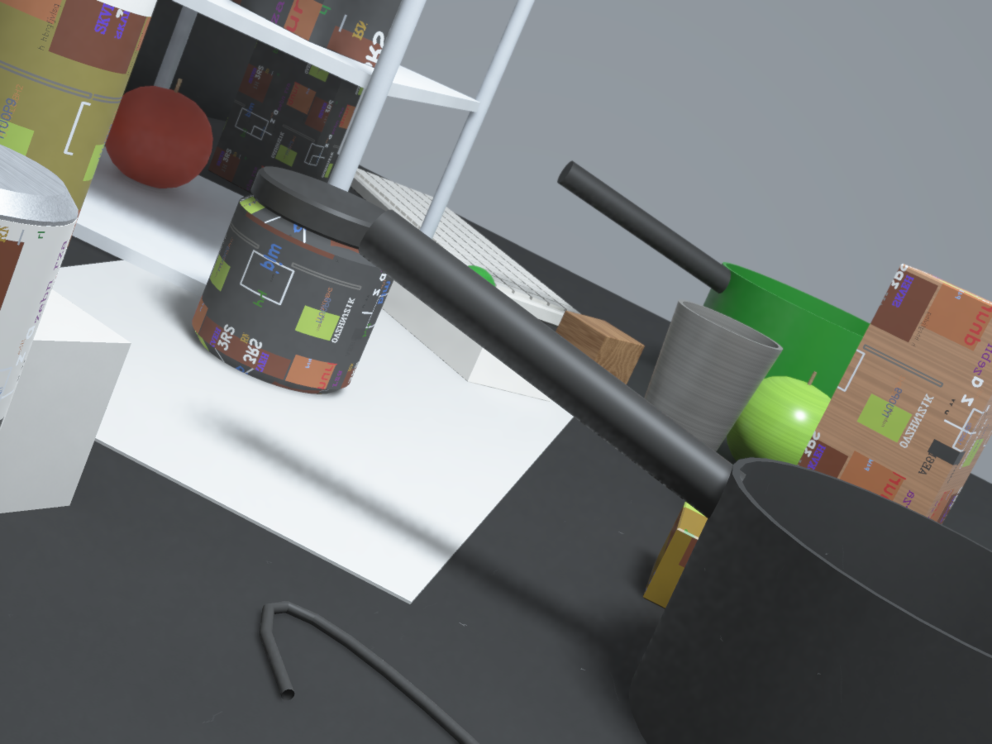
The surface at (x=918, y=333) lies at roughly 650 mm from the camera.
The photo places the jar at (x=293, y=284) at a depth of 642 mm.
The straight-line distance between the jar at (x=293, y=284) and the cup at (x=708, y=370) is 300 mm.
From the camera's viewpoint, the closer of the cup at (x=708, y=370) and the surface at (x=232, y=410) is the surface at (x=232, y=410).
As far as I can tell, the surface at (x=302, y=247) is 638 mm from the camera.
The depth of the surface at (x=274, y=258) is 641 mm.
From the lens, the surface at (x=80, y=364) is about 417 mm away.
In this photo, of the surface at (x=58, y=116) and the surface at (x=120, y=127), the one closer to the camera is the surface at (x=58, y=116).
